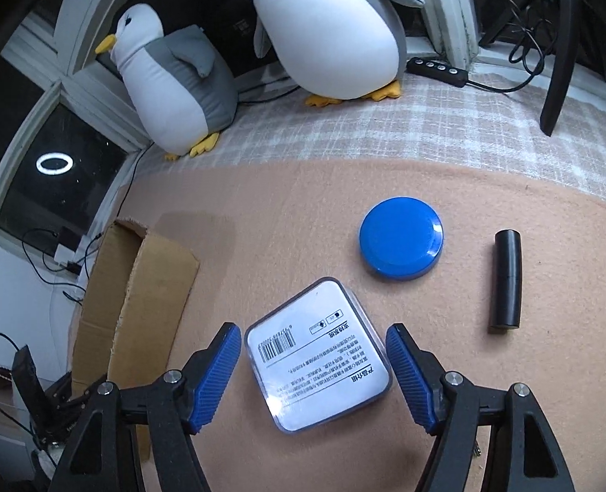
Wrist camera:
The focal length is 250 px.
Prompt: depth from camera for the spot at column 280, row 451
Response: 123 mm.

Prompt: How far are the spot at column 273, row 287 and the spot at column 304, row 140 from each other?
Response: 147 mm.

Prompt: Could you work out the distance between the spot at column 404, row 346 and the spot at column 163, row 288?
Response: 189 mm.

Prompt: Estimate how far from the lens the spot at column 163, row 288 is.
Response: 190 mm.

